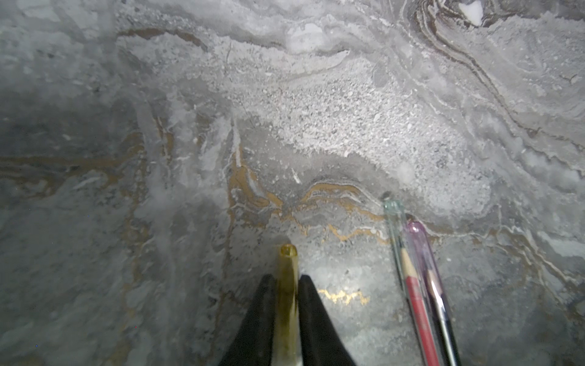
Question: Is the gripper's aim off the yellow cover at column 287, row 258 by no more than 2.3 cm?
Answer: Yes

